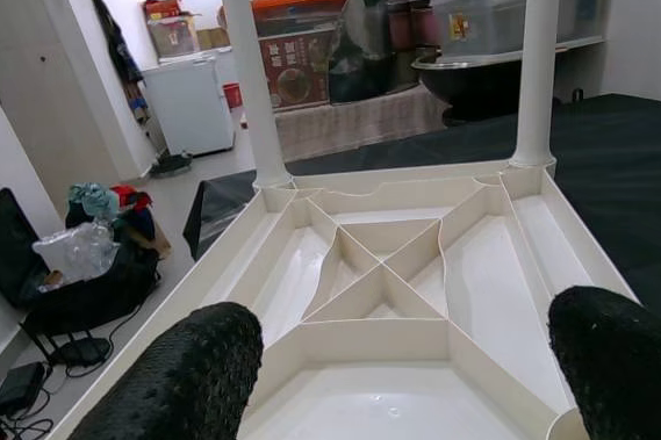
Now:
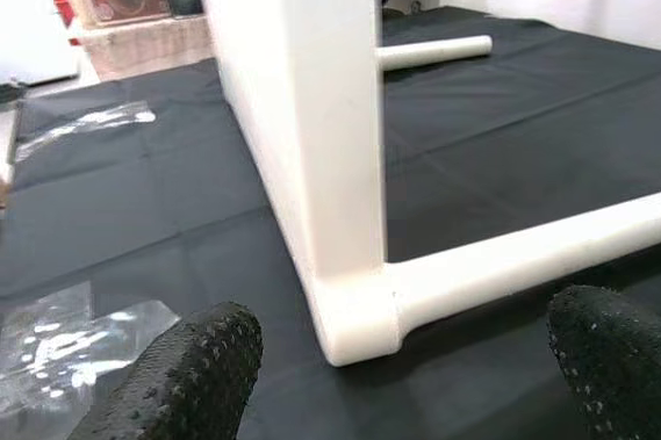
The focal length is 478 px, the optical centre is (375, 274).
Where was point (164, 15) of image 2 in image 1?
[323, 102]
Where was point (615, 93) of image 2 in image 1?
out of view
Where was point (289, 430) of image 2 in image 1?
out of view
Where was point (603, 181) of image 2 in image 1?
out of view
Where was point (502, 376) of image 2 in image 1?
out of view
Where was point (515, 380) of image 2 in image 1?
out of view
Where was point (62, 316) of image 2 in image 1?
hidden
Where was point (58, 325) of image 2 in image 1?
hidden
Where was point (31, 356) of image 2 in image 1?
out of view
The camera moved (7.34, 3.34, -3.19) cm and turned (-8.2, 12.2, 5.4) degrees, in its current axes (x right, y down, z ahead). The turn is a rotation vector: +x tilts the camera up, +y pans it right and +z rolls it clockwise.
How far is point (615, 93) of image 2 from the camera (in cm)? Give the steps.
Match in image 1: out of view, so can't triangulate
Estimated depth ≈ 52.1 cm
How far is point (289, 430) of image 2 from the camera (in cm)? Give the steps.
Match in image 1: out of view, so can't triangulate
Estimated depth ≈ 21.7 cm
